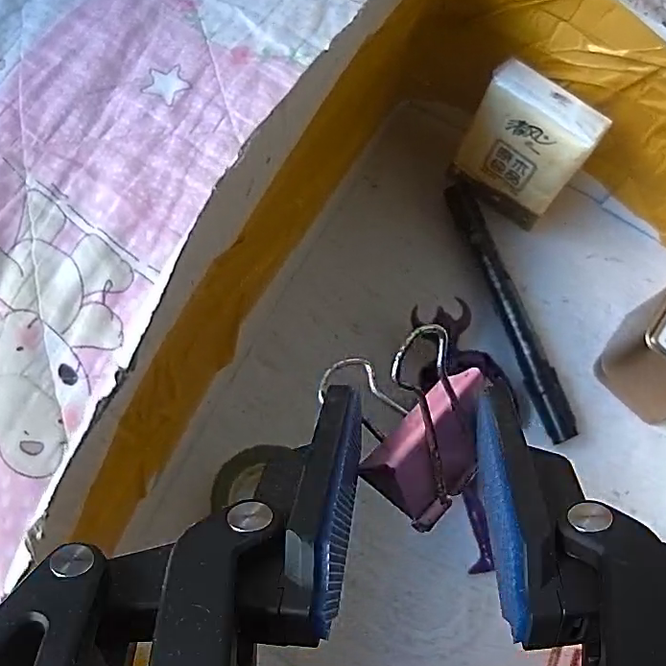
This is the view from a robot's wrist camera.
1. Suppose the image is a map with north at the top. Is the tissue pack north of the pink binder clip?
yes
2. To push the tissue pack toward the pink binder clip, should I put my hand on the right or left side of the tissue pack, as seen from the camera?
right
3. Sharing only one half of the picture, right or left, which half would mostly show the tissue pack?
right
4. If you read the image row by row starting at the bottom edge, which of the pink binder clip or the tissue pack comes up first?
the pink binder clip
